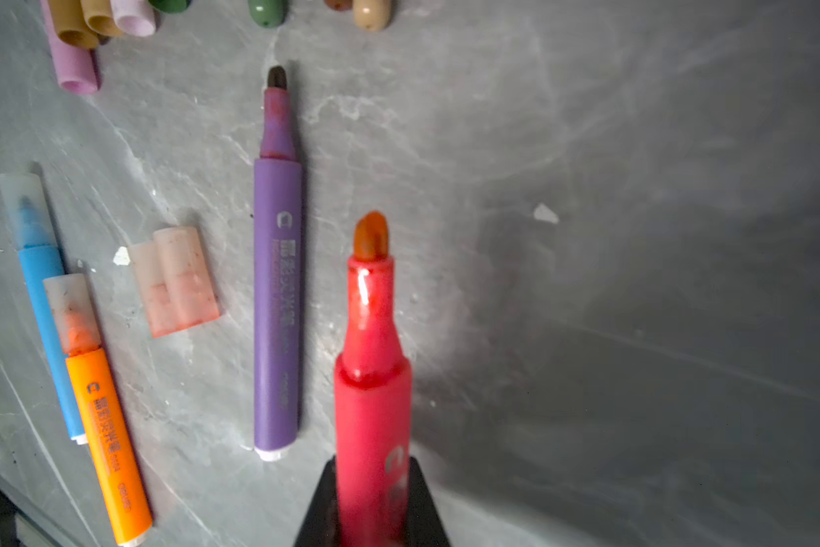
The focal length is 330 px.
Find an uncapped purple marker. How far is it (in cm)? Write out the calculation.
Position in the image: (277, 308)
Edges: (254, 263), (303, 263)
Size in pixels = 303 - 254 = 49 px
True size ~ 1.6 cm
Distance = focal length * true size / size in pixels = 330 * 1.6 / 49 = 10.8 cm
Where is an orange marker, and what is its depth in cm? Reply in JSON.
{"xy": [108, 441], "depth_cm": 16.8}
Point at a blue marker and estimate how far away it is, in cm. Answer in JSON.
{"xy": [44, 308], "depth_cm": 16.7}
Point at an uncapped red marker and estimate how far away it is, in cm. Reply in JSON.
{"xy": [372, 359], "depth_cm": 5.6}
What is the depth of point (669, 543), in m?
0.086
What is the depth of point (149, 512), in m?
0.178
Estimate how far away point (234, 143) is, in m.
0.120
